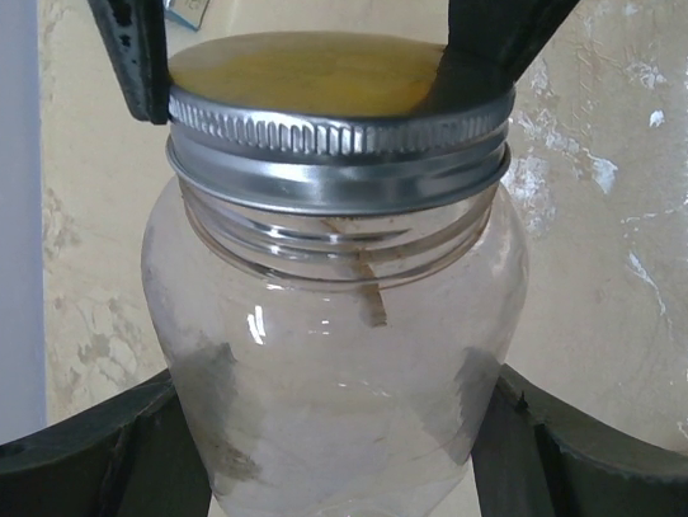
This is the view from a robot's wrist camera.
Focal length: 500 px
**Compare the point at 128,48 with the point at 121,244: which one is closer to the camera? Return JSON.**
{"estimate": "point at 128,48"}

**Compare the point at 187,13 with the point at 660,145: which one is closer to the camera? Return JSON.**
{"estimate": "point at 660,145"}

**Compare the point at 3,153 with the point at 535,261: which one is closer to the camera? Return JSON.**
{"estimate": "point at 535,261"}

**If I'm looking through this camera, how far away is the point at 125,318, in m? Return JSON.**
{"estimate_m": 0.509}

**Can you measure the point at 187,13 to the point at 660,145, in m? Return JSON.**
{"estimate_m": 0.404}

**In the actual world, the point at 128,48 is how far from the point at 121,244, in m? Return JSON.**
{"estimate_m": 0.493}

